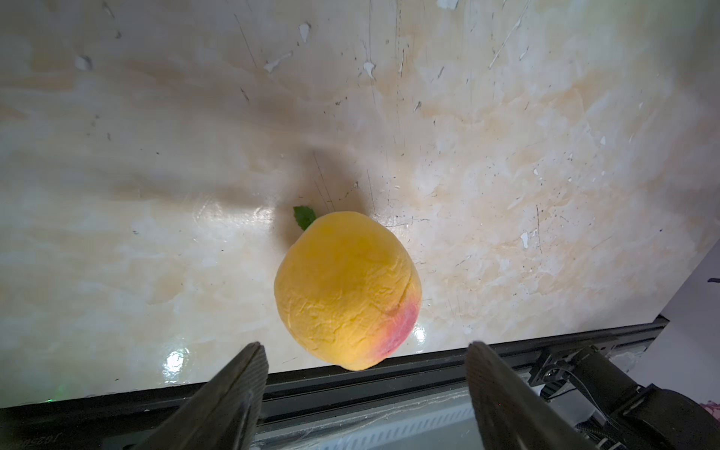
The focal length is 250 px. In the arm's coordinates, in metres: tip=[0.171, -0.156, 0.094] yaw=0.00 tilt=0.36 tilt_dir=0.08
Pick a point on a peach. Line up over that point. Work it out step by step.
Peach: at (347, 290)
Going straight down, the gripper lands at: (352, 334)
Error right in the image ≈ 0.001 m
Error up in the image ≈ 0.015 m
Image right, in the arm's axes = (cos(yaw), sin(yaw)) = (cos(0.00), sin(0.00)) = (1.000, 0.000)
Image up, in the arm's axes = (-sin(yaw), cos(yaw)) = (0.000, 1.000)
Move = error right · image right + error up · image up = 0.001 · (1.000, 0.000) + 0.015 · (0.000, 1.000) = (0.001, 0.015) m
New position = tip + move = (0.171, -0.156) + (0.001, 0.015) = (0.172, -0.141) m
Distance to move = √(0.001² + 0.015²) = 0.015 m
Lined up before the move (within 0.02 m)? 0.015 < 0.02, so yes
